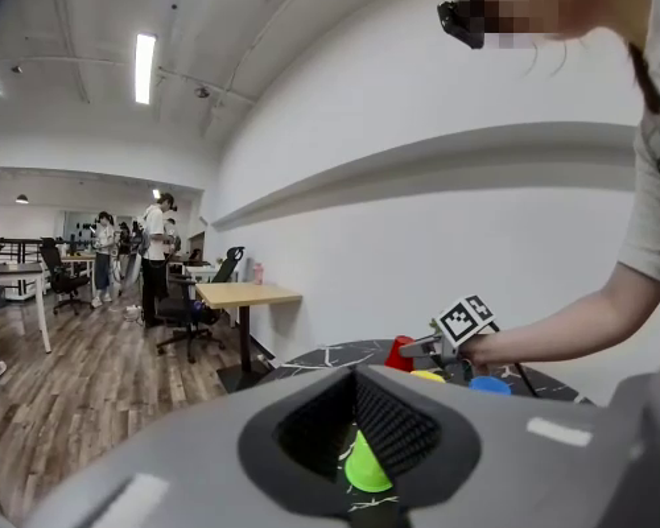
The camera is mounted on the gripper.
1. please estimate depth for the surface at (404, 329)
Maybe 0.83 m.
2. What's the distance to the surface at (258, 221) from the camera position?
I'd say 2.08 m.
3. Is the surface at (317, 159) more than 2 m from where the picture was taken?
Nope.
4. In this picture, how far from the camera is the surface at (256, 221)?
It's about 2.11 m away.
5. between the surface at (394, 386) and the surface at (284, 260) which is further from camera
My answer is the surface at (284, 260).
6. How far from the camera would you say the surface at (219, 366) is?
The surface at (219, 366) sits about 1.52 m away.
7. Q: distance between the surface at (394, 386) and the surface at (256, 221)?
The distance is about 2.26 m.
